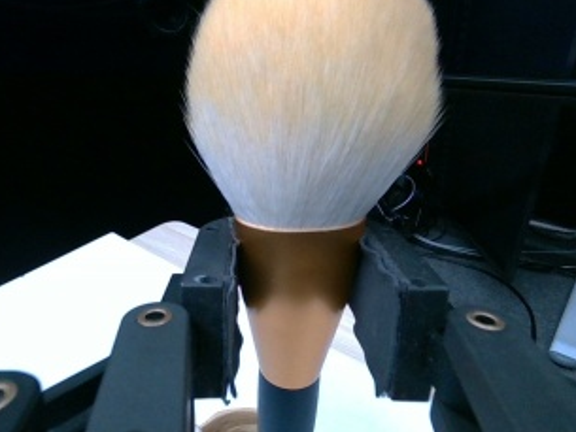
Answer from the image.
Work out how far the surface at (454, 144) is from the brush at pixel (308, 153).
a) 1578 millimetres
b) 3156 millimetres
a
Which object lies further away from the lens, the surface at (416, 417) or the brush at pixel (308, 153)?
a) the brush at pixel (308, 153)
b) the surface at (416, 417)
b
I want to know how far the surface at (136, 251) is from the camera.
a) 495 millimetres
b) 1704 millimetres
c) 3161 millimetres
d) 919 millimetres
a
